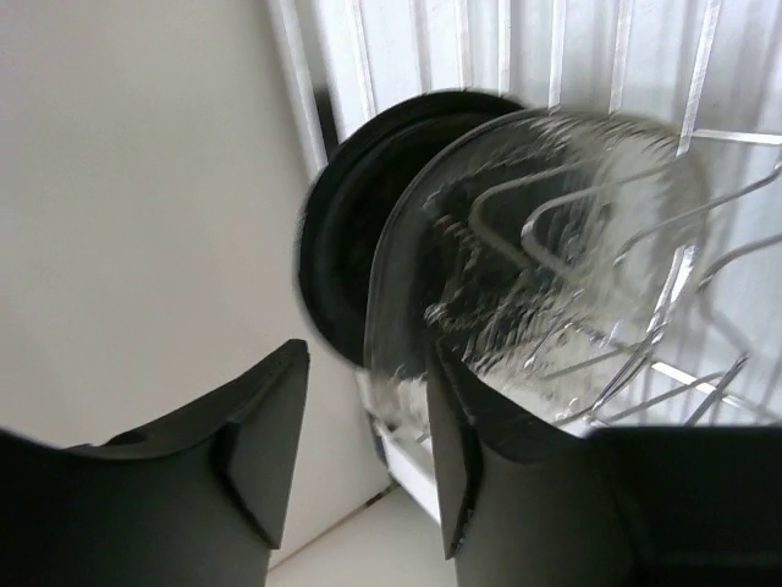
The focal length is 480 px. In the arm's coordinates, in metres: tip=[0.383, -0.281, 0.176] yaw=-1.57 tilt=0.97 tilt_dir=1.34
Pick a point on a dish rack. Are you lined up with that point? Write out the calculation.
Dish rack: at (712, 372)
Where the gripper would land if lowered vertically: (659, 204)
Error right in the image ≈ 0.053 m
Error up in the image ≈ -0.069 m
Image right, in the arm's axes = (cos(yaw), sin(yaw)) = (cos(-1.57), sin(-1.57)) = (0.001, -1.000)
Image up, in the arm's axes = (-sin(yaw), cos(yaw)) = (1.000, 0.001)
Move = error right * image right + error up * image up = 0.053 * (0.001, -1.000) + (-0.069) * (1.000, 0.001) = (-0.069, -0.053) m
Target = tip + move = (0.383, -0.281) + (-0.069, -0.053) = (0.314, -0.334) m
Length of the move = sqrt((-0.069)^2 + (-0.053)^2) = 0.087 m
Lined up (within 0.02 m)? 0.087 >= 0.02, so no
